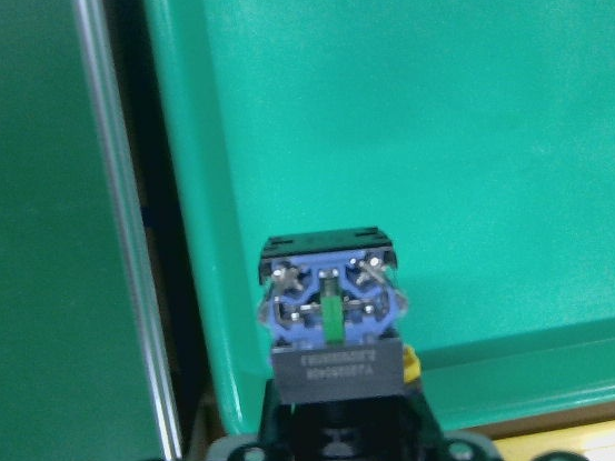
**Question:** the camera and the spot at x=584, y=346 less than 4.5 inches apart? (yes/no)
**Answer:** no

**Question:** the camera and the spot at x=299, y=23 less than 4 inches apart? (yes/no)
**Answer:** no

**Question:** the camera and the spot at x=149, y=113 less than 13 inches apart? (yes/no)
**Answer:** yes

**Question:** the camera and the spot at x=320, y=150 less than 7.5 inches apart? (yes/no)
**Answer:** no

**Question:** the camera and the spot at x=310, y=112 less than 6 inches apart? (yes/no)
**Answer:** no

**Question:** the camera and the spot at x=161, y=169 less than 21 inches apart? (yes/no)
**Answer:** yes

